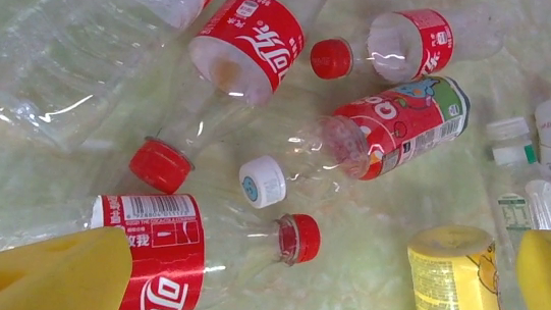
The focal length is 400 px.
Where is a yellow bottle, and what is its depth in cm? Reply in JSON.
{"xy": [451, 287], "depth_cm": 28.1}
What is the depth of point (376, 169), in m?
0.291
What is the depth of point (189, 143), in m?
0.232
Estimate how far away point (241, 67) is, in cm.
24.0
